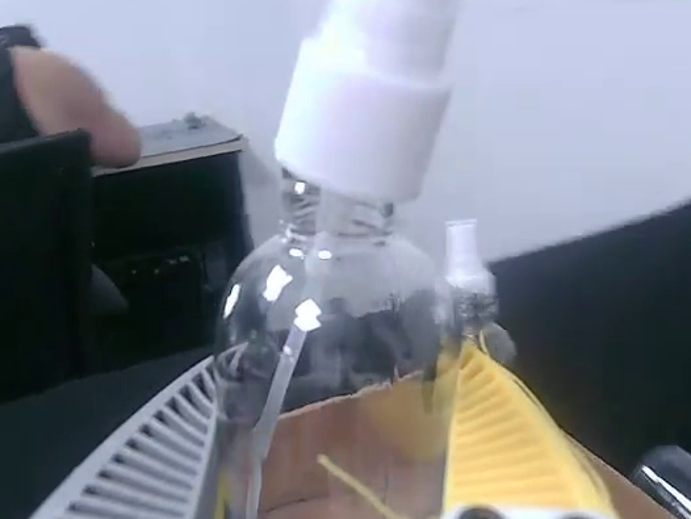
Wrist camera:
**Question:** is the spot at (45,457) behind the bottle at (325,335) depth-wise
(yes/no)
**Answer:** Yes

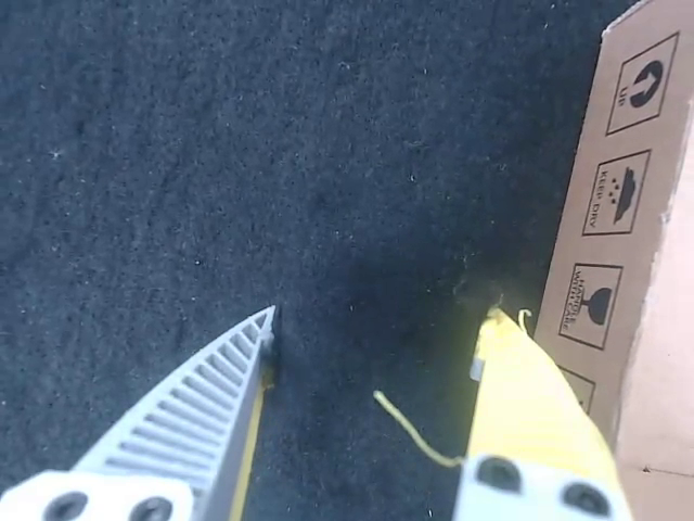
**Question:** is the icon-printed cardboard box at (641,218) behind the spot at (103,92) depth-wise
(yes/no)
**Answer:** No

